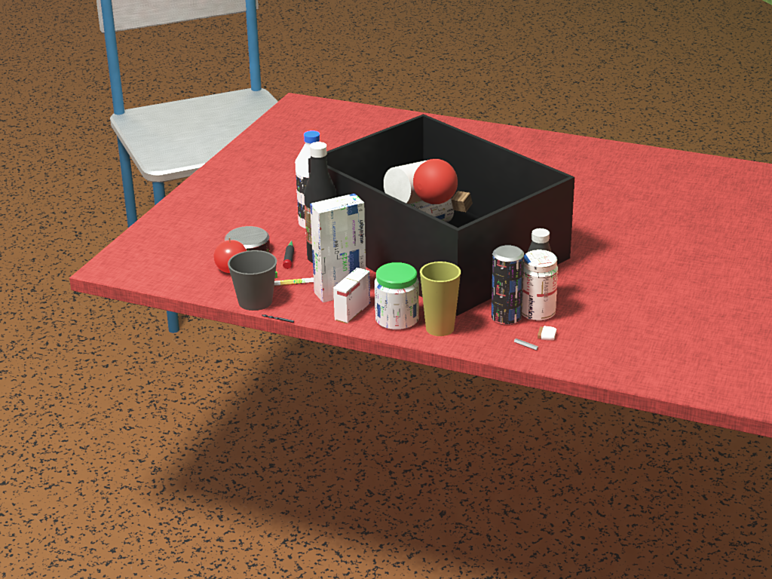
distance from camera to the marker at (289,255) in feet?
About 8.7 feet.
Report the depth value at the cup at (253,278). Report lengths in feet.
About 8.1 feet.
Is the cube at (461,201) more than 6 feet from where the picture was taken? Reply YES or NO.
YES.
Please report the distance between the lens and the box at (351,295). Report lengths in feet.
About 8.0 feet.
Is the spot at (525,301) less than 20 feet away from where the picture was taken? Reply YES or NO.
YES.
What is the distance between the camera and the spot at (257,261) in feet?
About 8.3 feet.
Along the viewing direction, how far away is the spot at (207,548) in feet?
About 9.6 feet.
